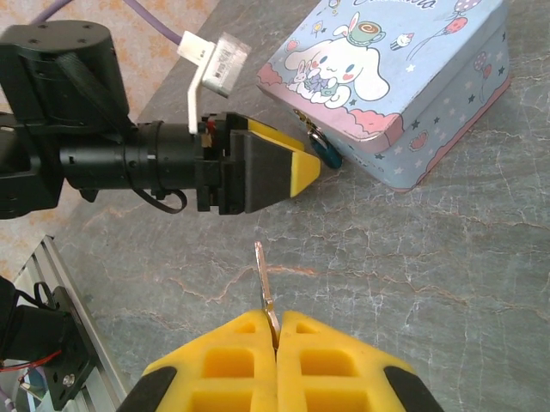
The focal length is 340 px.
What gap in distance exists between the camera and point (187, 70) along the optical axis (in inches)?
25.69

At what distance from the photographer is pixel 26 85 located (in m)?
0.210

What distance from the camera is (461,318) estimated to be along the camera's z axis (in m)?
0.202

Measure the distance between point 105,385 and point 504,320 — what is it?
38.5 centimetres

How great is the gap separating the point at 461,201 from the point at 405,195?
41 millimetres

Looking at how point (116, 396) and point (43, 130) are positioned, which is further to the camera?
point (116, 396)

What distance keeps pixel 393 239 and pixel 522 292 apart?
8.4 cm

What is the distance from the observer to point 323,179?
318 mm

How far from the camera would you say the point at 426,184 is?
0.255 metres

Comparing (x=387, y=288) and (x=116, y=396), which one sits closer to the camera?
(x=387, y=288)

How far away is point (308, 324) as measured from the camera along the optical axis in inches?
3.25

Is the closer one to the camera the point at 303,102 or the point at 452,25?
the point at 452,25

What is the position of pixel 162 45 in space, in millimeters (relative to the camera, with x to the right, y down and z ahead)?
(-256, -351, 739)

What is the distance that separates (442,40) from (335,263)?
0.172 metres

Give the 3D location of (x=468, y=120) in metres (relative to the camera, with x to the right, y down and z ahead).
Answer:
(0.142, -0.062, 0.249)

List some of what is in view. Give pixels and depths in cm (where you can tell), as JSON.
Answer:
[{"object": "tin", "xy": [404, 77], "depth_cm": 21.6}, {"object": "thin metal key", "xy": [265, 278]}, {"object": "padlock", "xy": [326, 154], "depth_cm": 30.0}]

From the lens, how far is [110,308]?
424 millimetres

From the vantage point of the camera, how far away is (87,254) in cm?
53.4
